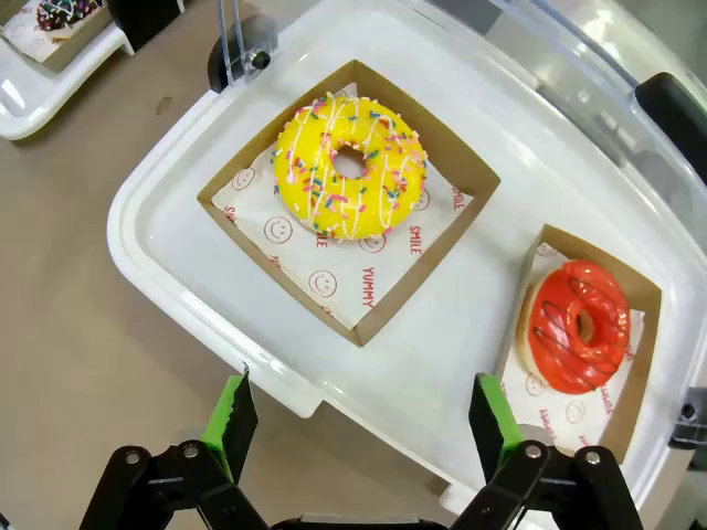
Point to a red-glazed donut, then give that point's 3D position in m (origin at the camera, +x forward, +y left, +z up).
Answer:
(579, 326), at (0.244, -0.155, -0.036)

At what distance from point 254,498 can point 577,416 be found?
238mm

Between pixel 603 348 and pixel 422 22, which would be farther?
pixel 422 22

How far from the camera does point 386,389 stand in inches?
9.48

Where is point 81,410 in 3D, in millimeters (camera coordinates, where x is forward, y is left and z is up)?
(217, 187, -93)

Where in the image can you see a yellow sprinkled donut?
[348,167]

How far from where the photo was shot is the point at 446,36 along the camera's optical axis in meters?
0.284

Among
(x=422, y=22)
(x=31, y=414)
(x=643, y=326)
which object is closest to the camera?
(x=31, y=414)

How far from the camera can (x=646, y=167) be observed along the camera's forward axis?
0.282m

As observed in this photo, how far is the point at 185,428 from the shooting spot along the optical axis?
0.743 feet

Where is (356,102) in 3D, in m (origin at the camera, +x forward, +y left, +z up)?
(0.232, -0.001, 0.106)

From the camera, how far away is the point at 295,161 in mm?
221

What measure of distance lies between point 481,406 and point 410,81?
249 millimetres

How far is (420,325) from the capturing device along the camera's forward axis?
0.824 ft

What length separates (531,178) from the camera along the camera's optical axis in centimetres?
28.3

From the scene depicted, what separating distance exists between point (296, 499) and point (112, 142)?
11.16 inches

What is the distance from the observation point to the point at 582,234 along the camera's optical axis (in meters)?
0.283

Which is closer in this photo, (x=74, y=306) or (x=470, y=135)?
(x=74, y=306)

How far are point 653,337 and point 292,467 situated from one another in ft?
0.928
